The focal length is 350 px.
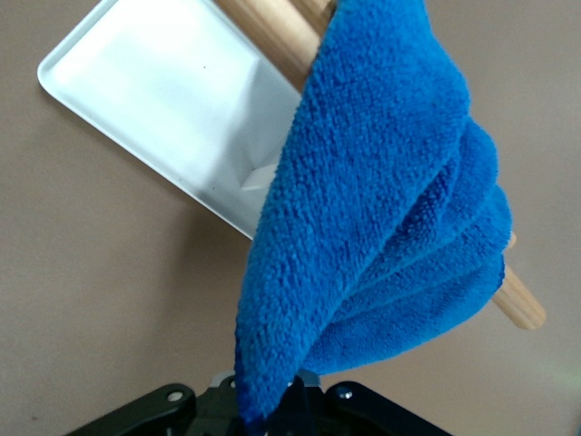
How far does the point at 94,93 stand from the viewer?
0.186 meters

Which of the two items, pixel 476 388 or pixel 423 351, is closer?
pixel 423 351

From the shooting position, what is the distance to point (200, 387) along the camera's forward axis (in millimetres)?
215

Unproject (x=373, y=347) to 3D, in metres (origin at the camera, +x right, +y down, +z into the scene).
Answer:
(0.035, 0.054, 0.152)

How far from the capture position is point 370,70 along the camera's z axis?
0.312 feet

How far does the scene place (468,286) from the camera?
0.141 meters

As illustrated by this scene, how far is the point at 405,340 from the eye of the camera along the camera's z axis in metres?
0.153

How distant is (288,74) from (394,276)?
0.256 feet

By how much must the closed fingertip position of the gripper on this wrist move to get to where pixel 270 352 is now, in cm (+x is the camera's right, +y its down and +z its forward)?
(0.4, -2.7, -7.0)

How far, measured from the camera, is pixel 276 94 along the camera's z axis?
0.233 meters

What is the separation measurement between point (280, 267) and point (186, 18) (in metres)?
0.182

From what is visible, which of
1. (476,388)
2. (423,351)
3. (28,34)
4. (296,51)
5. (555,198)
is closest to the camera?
(296,51)

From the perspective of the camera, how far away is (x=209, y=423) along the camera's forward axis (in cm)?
9.0

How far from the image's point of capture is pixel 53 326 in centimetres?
18.0

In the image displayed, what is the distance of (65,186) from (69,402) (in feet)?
0.372

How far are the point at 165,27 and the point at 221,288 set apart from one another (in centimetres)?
15.7

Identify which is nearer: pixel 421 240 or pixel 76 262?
pixel 421 240

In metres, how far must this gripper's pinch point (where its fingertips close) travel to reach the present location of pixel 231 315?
0.065

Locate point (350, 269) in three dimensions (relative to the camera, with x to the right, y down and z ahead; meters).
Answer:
(0.016, 0.013, 0.100)

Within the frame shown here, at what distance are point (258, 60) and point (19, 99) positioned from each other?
132 mm

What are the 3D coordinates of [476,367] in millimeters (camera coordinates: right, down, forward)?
(174, 139, 332)

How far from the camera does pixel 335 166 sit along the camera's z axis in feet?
0.318

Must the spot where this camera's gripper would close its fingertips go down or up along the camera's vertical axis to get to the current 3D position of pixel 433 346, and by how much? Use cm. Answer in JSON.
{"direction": "down", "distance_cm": 4.6}

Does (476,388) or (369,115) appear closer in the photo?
(369,115)

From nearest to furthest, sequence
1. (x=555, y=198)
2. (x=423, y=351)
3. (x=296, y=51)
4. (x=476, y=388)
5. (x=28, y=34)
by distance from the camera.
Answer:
(x=296, y=51) → (x=28, y=34) → (x=423, y=351) → (x=476, y=388) → (x=555, y=198)

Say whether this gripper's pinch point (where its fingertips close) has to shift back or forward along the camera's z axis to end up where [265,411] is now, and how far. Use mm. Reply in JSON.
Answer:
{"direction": "back", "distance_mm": 69}
